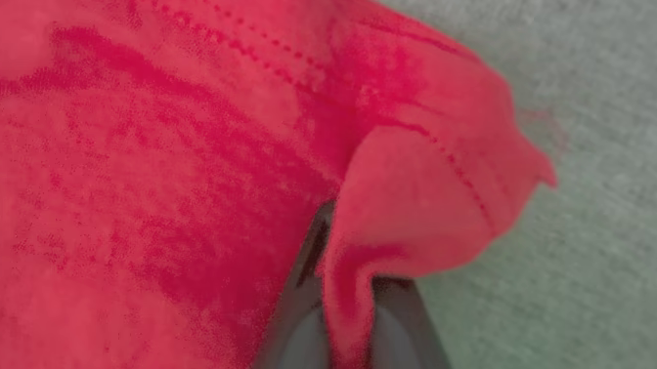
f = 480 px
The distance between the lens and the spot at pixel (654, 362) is 10.7 cm.
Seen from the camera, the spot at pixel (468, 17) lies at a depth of 11.1 cm.
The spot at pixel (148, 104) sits 10.5 cm from the camera.
